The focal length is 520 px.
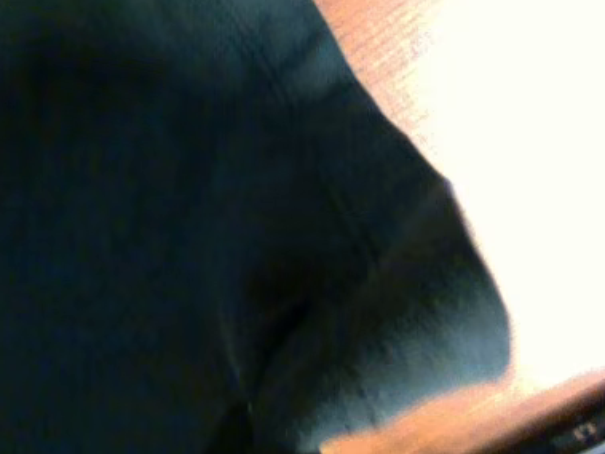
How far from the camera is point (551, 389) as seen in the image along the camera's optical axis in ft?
0.833

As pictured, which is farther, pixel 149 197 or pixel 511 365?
pixel 511 365

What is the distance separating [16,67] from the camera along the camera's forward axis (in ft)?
0.505

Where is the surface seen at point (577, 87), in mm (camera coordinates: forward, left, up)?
(189, -95, 48)

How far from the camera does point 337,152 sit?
0.601 ft

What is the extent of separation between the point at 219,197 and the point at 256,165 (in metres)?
0.017

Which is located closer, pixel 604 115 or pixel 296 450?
pixel 296 450

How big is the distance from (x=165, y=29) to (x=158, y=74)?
0.014 meters

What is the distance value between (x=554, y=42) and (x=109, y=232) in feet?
0.549

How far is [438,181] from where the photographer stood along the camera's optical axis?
0.652 ft

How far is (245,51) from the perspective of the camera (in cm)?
16.6

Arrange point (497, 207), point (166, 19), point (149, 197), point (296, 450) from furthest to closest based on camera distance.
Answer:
point (497, 207), point (149, 197), point (166, 19), point (296, 450)

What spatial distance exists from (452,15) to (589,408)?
0.203m

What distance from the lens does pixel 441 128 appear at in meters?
0.192

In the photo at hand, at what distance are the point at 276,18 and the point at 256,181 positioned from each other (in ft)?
0.174

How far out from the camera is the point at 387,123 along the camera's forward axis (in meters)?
0.188

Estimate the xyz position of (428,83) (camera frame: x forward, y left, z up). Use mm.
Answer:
(184, -43, 49)

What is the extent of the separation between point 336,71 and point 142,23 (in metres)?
0.064

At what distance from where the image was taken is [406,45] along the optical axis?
0.583 ft

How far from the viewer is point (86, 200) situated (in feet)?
0.585

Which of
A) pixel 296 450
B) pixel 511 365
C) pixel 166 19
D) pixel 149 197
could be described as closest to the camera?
pixel 296 450

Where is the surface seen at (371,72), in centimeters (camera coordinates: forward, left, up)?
(18.1, -2.3, 5.2)

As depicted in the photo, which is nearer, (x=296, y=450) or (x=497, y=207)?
(x=296, y=450)
